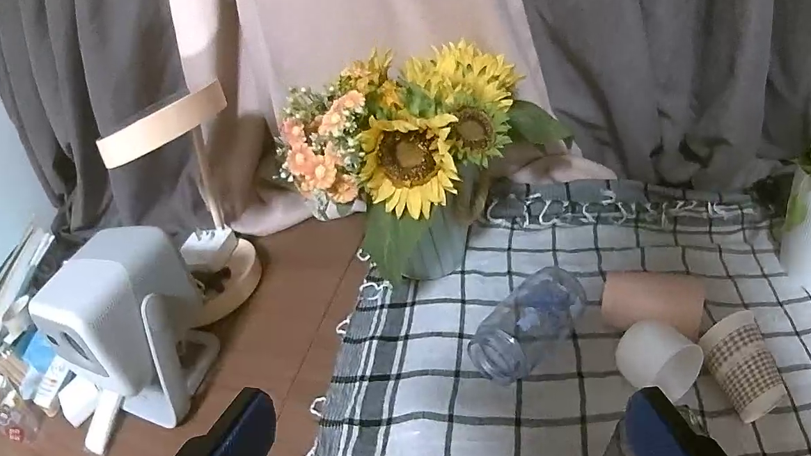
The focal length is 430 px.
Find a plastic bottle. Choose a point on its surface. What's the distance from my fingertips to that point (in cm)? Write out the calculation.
Where the fingertips would meet: pixel (449, 380), depth: about 13.1 cm
Plastic bottle: pixel (541, 310), depth: about 38.4 cm
Ahead = object depth - fingertip depth = 38.4 - 13.1 = 25.3 cm
Right of the fingertips: about 8.4 cm
Down from the fingertips: about 0.4 cm
Total distance = sqrt(ahead^2 + right^2 + down^2) = sqrt(25.3^2 + 8.4^2 + 0.4^2) = 26.7 cm
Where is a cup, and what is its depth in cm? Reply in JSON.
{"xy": [738, 357], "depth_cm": 31.9}
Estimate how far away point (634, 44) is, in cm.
43.4
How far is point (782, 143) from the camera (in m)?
0.516
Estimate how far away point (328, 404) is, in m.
0.397
